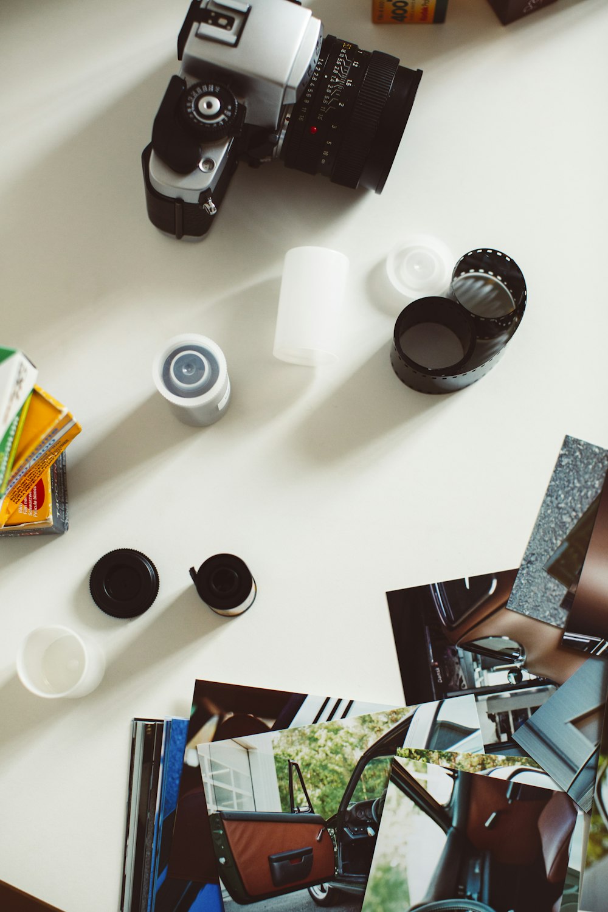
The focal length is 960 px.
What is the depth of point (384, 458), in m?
0.44
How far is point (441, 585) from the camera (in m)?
0.43
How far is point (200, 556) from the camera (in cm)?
43.2
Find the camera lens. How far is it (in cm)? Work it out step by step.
Location: (350, 115)
Endpoints: (326, 175), (379, 51)
Size in the image = sqrt((379 - 326)**2 + (175 - 51)**2) = 135 px
Real size ~ 6.0 cm
Depth = focal length * real size / size in the image = 960 * 6.0 / 135 = 42.7 cm
